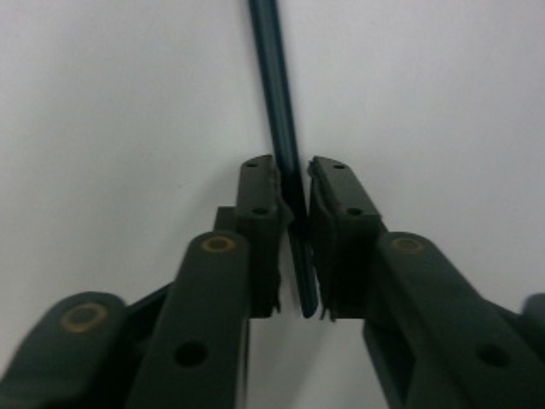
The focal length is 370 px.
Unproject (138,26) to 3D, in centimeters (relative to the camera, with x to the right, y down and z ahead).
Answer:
(-3.6, -4.8, 9.9)

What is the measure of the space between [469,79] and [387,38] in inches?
1.07

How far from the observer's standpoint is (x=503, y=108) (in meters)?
0.110

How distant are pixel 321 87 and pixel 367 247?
0.162 feet

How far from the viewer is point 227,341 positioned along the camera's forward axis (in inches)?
2.06

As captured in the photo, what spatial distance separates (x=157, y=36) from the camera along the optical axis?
0.100m

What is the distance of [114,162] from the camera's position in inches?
4.07

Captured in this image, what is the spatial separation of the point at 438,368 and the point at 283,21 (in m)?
0.091

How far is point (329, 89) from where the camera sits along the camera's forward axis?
10.5 cm

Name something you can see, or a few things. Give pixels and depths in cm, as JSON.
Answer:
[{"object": "pencil", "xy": [273, 77], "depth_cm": 10.3}]

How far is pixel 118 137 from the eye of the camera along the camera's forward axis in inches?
4.04

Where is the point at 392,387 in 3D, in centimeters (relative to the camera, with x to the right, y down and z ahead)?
(2.2, 3.4, 6.9)

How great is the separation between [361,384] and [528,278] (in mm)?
63

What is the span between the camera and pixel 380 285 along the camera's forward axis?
7.4 centimetres

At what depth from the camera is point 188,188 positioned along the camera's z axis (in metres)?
0.106
